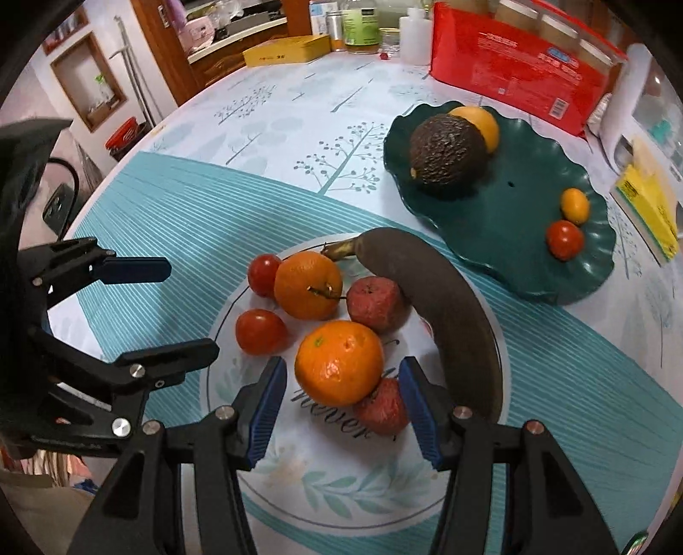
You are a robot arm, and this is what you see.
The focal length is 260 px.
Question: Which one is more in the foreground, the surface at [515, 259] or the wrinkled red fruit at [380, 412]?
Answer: the wrinkled red fruit at [380, 412]

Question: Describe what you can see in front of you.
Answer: Black gripper fingers reach over a white plate holding two orange citrus fruits, two small tomatoes, two wrinkled reddish fruits and a very dark banana. Beyond it, a dark green wavy-edged dish holds a dark avocado, a yellow-orange fruit and two smaller fruits. The table has a tree-patterned cloth and a teal striped mat, with a red package, bottles and a yellow box further back.

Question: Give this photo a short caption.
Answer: Gripper above a plate of fruit

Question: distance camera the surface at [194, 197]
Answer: about 22.4 cm

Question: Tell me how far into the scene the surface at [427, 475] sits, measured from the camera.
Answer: about 12.0 cm

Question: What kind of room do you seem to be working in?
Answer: A home kitchen or dining area

